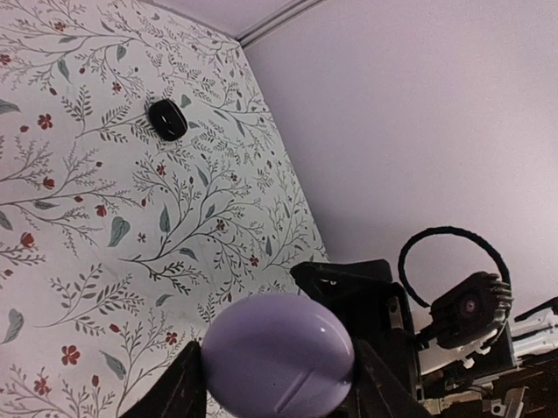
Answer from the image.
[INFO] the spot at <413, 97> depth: 560 millimeters.
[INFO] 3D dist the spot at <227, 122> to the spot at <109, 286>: 330 millimeters.
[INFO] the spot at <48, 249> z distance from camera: 185 millimeters.
